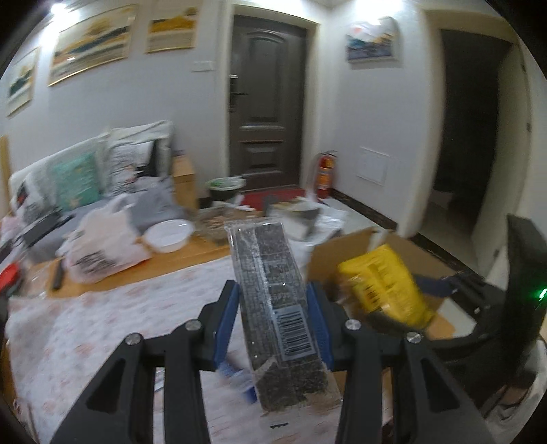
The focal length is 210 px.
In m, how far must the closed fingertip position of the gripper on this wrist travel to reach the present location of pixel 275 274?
0.007

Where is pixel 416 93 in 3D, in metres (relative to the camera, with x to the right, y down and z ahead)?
(1.044, -1.005, 1.005)

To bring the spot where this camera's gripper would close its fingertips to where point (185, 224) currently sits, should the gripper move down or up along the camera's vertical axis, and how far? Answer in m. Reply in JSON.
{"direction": "up", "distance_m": 0.055}

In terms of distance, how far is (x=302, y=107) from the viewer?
6.637 feet

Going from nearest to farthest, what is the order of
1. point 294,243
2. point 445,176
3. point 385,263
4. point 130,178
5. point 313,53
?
point 385,263 < point 294,243 < point 130,178 < point 313,53 < point 445,176

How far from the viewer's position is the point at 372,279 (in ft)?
0.52

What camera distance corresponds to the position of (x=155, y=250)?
51.3cm

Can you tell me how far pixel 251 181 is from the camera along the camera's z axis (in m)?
2.21

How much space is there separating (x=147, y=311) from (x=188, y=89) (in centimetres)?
166.2

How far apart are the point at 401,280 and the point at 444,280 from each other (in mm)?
52

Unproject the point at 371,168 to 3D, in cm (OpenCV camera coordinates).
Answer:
(87.1, -55.4, 165.3)

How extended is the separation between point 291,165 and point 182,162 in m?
1.38

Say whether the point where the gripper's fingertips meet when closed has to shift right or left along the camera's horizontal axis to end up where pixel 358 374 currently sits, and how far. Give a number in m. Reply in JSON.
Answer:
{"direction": "right", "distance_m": 0.028}

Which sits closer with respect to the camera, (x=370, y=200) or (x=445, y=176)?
(x=370, y=200)

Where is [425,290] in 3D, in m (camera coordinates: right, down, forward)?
(0.156, 0.061, 0.166)

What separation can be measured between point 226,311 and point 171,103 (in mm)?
1765

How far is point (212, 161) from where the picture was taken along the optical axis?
5.561 ft

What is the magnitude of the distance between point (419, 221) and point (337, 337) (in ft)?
6.44

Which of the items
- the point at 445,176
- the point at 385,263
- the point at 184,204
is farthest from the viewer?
the point at 445,176

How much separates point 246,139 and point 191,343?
6.966 feet

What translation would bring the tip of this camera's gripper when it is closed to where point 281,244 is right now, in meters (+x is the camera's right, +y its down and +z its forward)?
(0.006, -0.026, 0.016)

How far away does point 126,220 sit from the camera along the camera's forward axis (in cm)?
43.5

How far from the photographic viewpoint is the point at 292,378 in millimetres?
89

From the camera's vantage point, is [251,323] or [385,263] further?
[385,263]

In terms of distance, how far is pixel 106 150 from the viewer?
43.08 inches

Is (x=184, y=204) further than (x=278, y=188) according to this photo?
No

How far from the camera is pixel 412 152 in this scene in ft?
4.05
